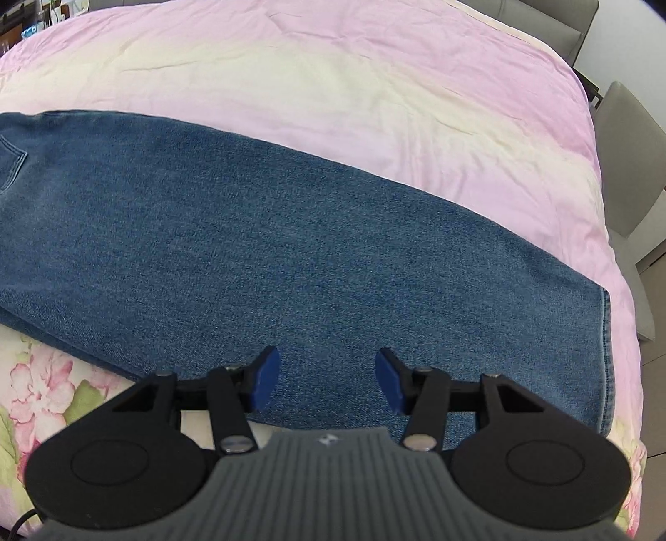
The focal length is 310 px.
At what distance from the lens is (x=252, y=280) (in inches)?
8.33

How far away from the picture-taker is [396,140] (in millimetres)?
307

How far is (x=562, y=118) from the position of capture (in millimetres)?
415

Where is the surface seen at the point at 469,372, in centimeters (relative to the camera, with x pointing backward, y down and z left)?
(-20.0, 6.8, -10.3)

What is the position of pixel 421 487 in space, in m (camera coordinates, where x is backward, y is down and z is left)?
(-0.043, 0.036, -0.016)

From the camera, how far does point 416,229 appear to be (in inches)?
9.86

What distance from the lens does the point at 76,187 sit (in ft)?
0.72

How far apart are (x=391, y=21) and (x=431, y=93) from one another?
235 millimetres

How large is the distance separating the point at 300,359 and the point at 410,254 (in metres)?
0.12

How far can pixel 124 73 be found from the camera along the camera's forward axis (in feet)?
0.99

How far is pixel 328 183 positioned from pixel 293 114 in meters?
0.11

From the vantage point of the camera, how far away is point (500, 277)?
24.2 cm

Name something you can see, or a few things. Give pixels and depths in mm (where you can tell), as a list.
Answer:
- jeans [271,233]: 230 mm
- bed cover [333,75]: 347 mm
- hem [606,354]

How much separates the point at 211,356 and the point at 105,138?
10.50 inches

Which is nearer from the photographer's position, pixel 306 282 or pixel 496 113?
pixel 306 282

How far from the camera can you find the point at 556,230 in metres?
0.29

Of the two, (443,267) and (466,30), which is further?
(466,30)

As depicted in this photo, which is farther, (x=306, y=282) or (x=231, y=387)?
(x=306, y=282)
